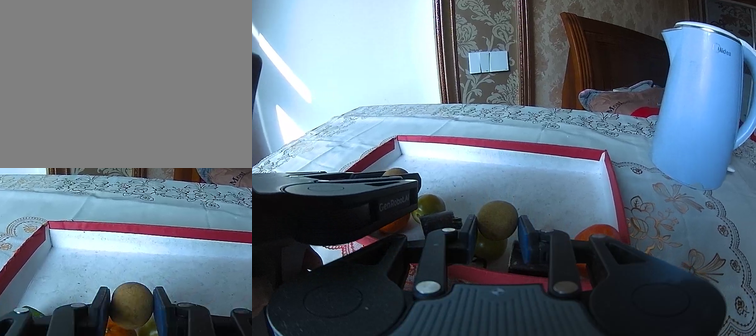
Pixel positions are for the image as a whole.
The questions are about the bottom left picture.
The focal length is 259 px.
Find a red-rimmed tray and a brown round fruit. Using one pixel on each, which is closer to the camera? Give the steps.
Red-rimmed tray: pixel (203, 232), depth ≈ 28.9 cm
Brown round fruit: pixel (131, 304), depth ≈ 13.3 cm
Compare the depths: 13.3 < 28.9
Closer to the camera: brown round fruit
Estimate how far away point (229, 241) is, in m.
0.285
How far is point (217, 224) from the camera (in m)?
0.385
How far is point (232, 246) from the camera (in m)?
0.286
